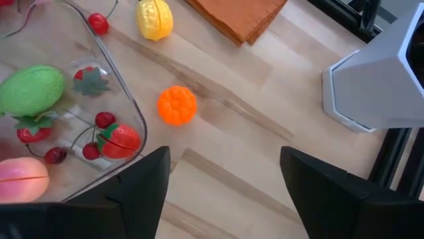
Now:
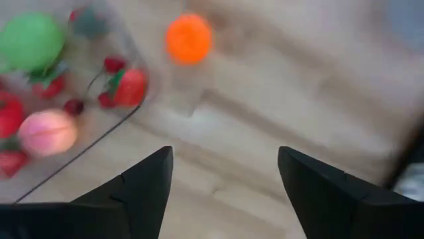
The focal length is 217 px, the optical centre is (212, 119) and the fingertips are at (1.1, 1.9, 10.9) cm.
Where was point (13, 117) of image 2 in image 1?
out of view
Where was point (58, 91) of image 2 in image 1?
[44, 138]
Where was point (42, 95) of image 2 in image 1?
[27, 142]
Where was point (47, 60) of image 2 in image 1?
[41, 108]
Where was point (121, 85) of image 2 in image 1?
[112, 137]
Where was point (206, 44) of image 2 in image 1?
[192, 110]
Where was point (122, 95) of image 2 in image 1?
[111, 147]
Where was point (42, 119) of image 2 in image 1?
[15, 165]
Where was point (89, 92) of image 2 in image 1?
[75, 143]
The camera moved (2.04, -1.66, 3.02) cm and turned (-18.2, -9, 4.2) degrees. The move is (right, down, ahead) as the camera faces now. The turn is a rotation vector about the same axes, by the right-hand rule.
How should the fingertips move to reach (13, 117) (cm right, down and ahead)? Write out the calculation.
Same point in image 1: out of view, so can't triangulate
Estimated depth ≈ 24.1 cm
Right of the camera ≈ -22.4 cm
Down from the camera ≈ -0.3 cm
From the fingertips = (right, down, depth) − fingertips = (-22.4, -0.3, 24.1) − (1.1, 1.9, 10.9) = (-23.5, -2.2, 13.2) cm
Would closing now pinch that exact spot? no
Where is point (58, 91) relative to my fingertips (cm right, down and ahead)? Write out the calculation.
Same point in image 1: (44, 138)
Lens distortion: small
Corrected for the turn = (44, 138) rotated by (18.2, 9, -4.2) degrees = (90, 80)
Disparity in x = 90 − 58 = 32 px
Pixels from centre = 90 − 212 = -122 px
Depth = (focal length × move right − pixels from centre × move ahead) / disparity = (217 × 2.04 − (-122) × 3.02) / 32 = (442.68 − (-368.44)) / 32 = 811.12 / 32 = 25.3 cm
Right of the camera = (x − centre x) × depth / focal length = (58 − 212) × 25.3 / 217 = -18.0 cm
Down from the camera = (y − centre y) × depth / focal length = (91 − 119) × 25.3 / 217 = -3.3 cm
From the fingertips = (right, down, depth) − fingertips = (-18.0, -3.3, 25.3) − (1.1, 1.9, 10.9) = (-19.1, -5.2, 14.4) cm
Would closing now pinch that exact spot? no
